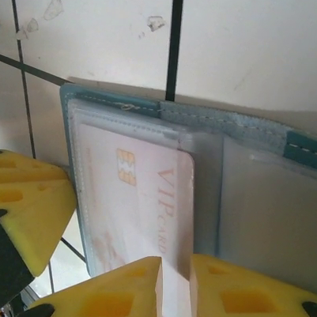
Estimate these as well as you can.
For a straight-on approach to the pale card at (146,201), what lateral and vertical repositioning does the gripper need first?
Left: 10 millimetres, up: 13 millimetres.

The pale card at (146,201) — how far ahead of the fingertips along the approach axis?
18 millimetres.

